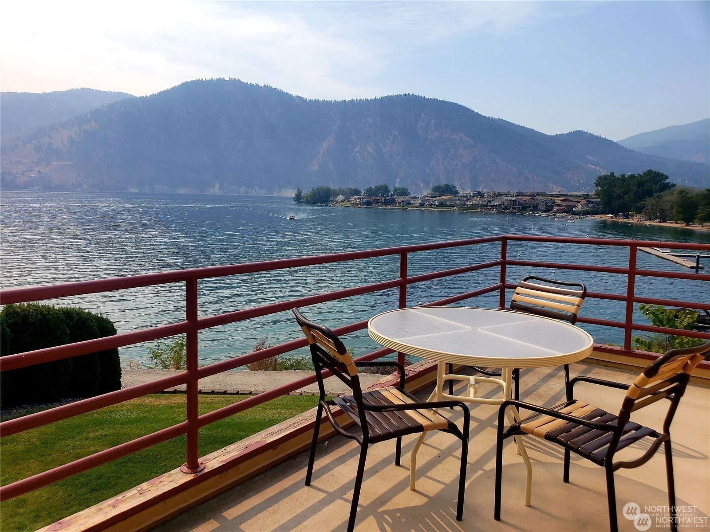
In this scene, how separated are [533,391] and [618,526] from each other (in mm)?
1803

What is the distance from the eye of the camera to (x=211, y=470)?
2477mm

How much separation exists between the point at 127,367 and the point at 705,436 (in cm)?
1679

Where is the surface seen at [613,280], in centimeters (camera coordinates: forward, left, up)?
(4319, -2244, -129)

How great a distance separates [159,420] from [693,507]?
5.18 metres

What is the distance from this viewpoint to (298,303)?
9.62ft

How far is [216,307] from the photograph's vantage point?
2845 centimetres

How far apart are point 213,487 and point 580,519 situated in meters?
1.79

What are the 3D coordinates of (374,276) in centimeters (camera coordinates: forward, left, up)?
(3941, -153, -86)

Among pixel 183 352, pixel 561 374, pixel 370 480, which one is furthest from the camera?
pixel 183 352

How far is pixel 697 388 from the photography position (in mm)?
4168

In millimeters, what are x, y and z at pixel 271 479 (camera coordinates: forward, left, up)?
(2686, 448, -1151)

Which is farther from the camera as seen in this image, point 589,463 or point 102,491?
point 102,491

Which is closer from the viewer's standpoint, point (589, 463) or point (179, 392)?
point (589, 463)

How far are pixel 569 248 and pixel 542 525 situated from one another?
66.9 metres

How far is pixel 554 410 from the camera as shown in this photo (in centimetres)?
229

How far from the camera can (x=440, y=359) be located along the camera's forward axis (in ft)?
7.70

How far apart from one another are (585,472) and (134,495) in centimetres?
236

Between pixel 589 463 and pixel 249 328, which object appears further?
pixel 249 328

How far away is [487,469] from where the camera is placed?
284 cm

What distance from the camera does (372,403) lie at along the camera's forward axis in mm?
2402

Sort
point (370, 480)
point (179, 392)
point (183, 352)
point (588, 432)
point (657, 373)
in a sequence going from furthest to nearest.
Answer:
point (183, 352), point (179, 392), point (370, 480), point (588, 432), point (657, 373)

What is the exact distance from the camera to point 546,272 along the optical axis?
144 ft
